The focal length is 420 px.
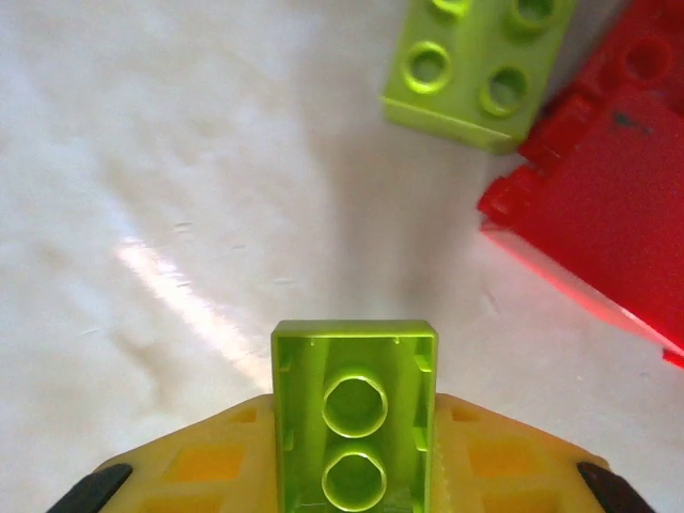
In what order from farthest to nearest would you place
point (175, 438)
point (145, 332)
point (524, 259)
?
1. point (145, 332)
2. point (524, 259)
3. point (175, 438)

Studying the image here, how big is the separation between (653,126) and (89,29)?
136 millimetres

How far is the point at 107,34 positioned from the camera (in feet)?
0.371

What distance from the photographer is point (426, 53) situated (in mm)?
84

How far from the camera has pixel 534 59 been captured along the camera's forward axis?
82 mm

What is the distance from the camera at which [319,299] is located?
11.2 centimetres

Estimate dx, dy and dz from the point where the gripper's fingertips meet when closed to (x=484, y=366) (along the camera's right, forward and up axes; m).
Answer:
(0.036, 0.015, 0.008)

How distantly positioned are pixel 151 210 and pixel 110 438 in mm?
68

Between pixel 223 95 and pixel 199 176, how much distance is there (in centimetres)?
2.2

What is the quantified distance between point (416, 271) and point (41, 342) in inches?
4.33

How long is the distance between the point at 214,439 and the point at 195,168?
0.072 meters

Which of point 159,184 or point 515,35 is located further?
point 159,184

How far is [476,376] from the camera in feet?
0.355

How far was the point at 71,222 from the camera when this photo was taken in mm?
118

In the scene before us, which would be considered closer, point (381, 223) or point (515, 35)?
point (515, 35)

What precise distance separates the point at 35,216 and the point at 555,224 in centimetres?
13.3

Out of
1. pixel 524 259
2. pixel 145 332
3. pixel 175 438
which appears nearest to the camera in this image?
pixel 175 438

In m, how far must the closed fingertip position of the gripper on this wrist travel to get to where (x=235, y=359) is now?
0.038

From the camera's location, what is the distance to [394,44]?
0.105 m

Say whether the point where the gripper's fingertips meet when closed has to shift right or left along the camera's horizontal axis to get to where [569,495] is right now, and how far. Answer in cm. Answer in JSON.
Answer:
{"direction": "right", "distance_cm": 3.0}

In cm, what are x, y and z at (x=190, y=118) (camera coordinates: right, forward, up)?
(-4.1, 11.2, 3.8)

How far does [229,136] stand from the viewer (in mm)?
111

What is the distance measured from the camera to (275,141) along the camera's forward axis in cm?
11.0

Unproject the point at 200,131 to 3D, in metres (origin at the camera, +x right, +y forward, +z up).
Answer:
(-0.038, 0.112, 0.035)

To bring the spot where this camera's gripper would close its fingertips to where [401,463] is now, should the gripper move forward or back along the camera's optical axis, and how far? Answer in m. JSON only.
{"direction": "back", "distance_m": 0.030}

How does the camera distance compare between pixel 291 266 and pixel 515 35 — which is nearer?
pixel 515 35

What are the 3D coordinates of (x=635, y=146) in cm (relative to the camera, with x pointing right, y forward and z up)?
(5.0, 7.1, 1.9)
